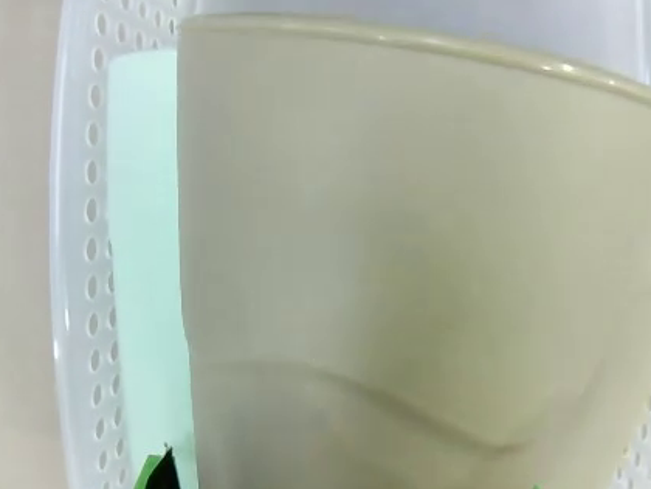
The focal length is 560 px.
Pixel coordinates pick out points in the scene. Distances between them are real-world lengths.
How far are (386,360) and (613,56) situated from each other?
0.607ft

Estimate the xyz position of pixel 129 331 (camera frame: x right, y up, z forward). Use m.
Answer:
(-0.054, -0.023, 0.148)

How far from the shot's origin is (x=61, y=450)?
23.9cm

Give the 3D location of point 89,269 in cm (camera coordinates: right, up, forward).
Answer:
(-7.2, -0.6, 16.3)

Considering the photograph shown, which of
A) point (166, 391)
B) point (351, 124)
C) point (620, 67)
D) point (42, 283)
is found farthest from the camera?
point (42, 283)

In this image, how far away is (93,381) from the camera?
0.541 ft

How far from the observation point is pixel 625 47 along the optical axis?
204 mm

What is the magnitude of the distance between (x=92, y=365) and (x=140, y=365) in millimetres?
29

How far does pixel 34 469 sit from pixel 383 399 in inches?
9.10

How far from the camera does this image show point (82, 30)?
154 millimetres

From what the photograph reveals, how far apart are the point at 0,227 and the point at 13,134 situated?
44mm

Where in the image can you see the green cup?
(146, 269)

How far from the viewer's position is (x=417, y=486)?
3.92 inches

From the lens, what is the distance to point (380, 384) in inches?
3.67

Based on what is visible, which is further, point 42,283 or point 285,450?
point 42,283

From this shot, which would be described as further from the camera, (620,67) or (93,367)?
(620,67)

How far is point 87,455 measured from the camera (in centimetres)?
16.2

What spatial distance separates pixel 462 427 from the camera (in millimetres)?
96
